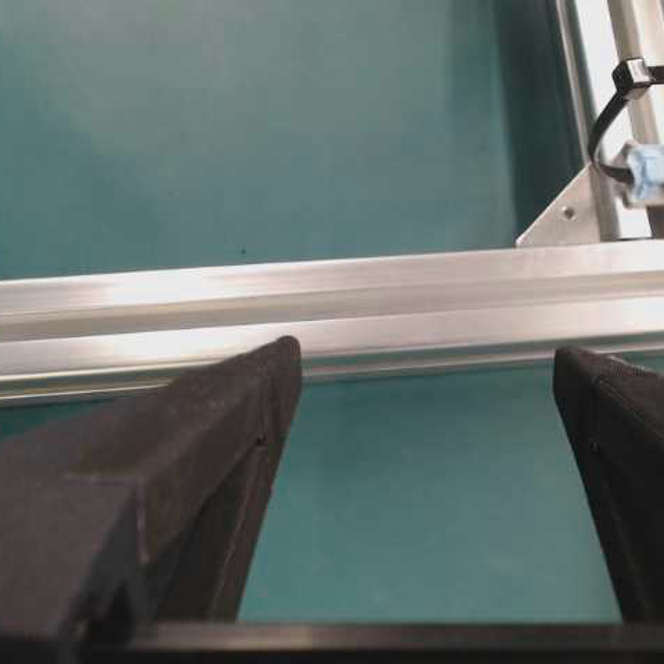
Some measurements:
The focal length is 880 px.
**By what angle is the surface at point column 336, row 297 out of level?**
46 deg.

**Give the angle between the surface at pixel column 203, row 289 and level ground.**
3 deg.

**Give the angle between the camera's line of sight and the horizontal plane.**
72 deg.

